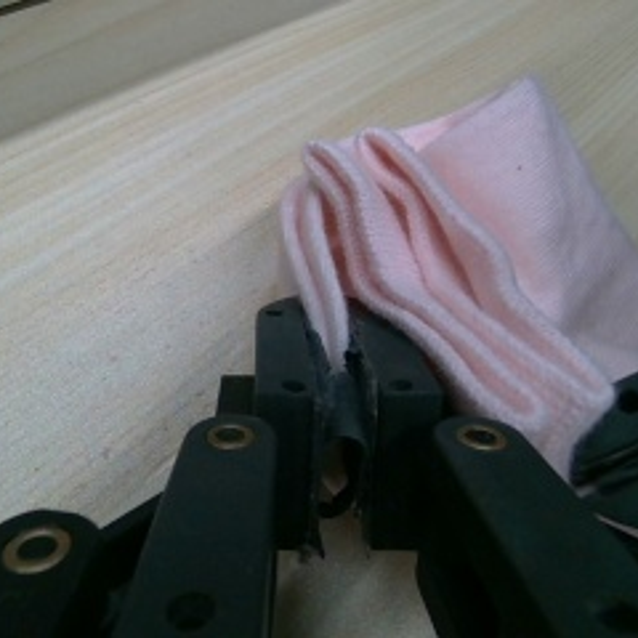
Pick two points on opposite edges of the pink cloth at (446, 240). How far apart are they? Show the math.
Real size: about 6.1 cm
Endpoints: (375, 128), (573, 440)
Apparent size = sqrt((573 - 375)^2 + (440 - 128)^2) = 370 px
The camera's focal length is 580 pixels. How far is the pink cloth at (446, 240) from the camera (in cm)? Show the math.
Depth = focal length * real size / apparent size = 580 * 6.1 / 370 = 9.6 cm
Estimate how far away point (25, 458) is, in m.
0.10
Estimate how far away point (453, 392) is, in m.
0.08
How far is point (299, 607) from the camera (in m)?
0.09
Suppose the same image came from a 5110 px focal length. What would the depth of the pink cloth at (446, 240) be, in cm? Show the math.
Depth = focal length * real size / apparent size = 5110 * 6.1 / 370 = 84.2 cm
